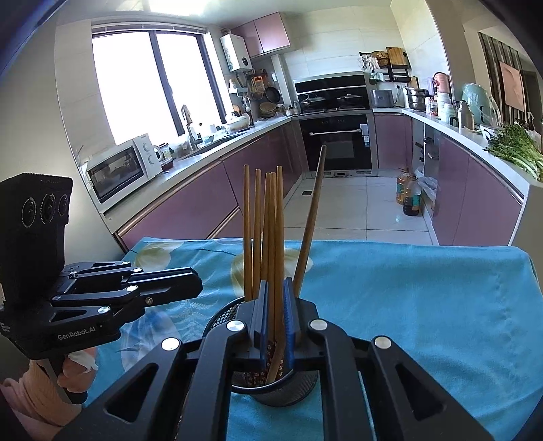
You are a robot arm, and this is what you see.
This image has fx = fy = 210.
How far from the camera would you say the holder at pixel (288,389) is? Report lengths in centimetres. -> 13.3 cm
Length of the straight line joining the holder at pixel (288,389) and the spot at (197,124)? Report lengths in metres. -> 1.819 m
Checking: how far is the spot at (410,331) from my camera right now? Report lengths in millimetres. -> 180 mm
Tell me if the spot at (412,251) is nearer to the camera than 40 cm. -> yep
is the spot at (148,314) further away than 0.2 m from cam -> yep
